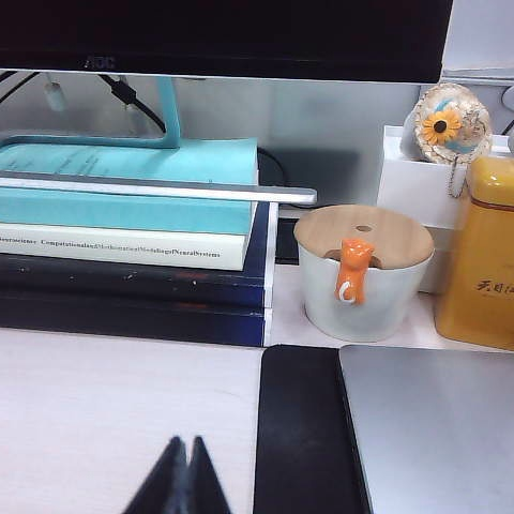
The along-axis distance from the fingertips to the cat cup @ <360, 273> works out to 21 centimetres.
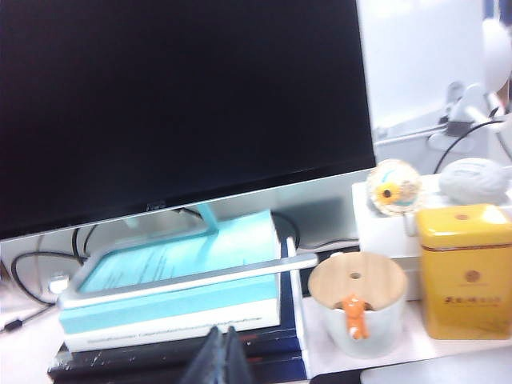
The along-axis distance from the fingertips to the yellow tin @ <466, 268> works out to 21 centimetres.
